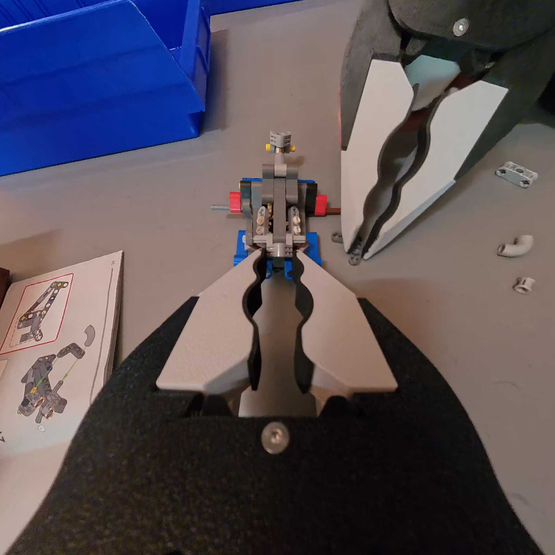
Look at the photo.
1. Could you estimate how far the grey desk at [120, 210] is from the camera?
The camera is separated from the grey desk at [120, 210] by 22.1 cm.
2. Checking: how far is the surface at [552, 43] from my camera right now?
The photo places the surface at [552, 43] at a depth of 10.0 cm.
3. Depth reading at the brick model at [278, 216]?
In this image, the depth of the brick model at [278, 216] is roughly 15.0 cm.
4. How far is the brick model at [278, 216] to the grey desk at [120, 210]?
Going straight from the brick model at [278, 216] to the grey desk at [120, 210] covers 16.7 cm.
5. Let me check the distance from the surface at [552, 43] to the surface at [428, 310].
distance from the surface at [552, 43] to the surface at [428, 310] is roughly 13.2 cm
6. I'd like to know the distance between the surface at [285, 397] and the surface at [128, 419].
The segment joining the surface at [285, 397] and the surface at [128, 419] has a length of 10.1 cm.
